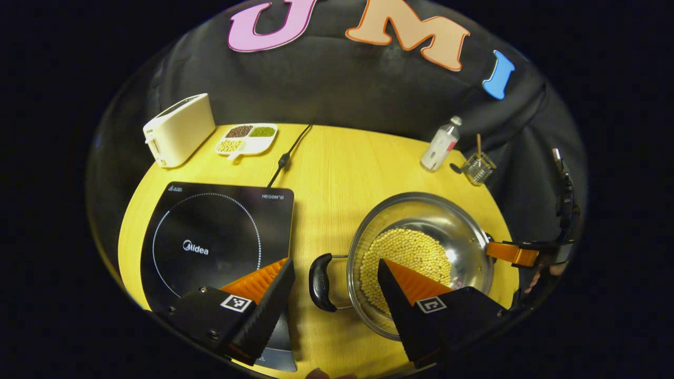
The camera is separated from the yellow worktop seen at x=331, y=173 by 0.345m.
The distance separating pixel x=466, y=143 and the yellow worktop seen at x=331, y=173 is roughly 0.575m.
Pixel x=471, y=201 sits 0.353m from the camera.
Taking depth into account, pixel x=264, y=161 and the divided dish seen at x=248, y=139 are 0.104m apart.
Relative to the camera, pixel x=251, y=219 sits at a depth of 0.200m.
